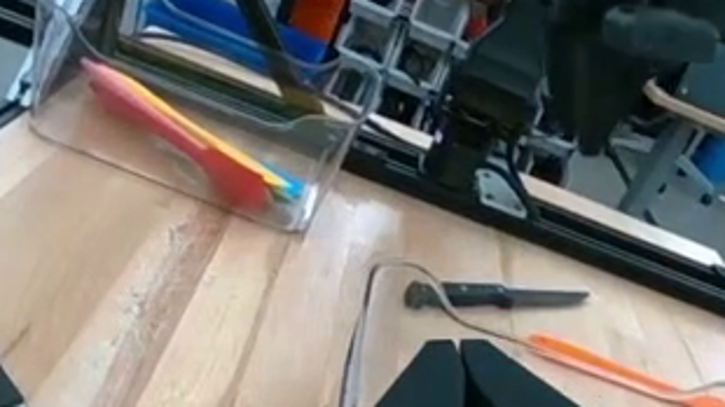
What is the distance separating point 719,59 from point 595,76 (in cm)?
202.1

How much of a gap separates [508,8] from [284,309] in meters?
0.348

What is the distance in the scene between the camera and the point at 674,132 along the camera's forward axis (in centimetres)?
265.3

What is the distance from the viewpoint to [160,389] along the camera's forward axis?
0.404 meters

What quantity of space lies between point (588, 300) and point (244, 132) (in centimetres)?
34.6

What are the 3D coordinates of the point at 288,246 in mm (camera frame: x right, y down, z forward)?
(-56, 34, 578)

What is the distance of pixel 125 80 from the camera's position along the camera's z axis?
62.5cm

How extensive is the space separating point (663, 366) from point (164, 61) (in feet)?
1.746

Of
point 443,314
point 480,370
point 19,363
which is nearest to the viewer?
point 480,370

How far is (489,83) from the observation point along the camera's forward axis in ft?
2.232

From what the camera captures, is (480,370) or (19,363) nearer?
(480,370)

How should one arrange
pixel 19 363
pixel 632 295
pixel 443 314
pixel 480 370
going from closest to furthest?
1. pixel 480 370
2. pixel 19 363
3. pixel 443 314
4. pixel 632 295

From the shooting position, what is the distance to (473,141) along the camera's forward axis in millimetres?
728

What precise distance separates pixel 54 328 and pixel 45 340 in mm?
11

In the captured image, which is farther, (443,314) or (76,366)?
(443,314)

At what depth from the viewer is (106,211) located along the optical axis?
527 millimetres

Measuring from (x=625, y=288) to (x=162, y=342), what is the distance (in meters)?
0.484

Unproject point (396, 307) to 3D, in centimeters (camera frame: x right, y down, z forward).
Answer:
(2.6, 7.8, 55.9)

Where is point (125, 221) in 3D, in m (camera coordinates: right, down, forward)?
(-0.165, 0.013, 0.527)

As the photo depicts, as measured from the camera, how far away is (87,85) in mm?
625

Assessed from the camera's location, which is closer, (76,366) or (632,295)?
(76,366)

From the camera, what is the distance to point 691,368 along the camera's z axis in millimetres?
644

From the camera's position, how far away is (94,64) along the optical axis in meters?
0.631
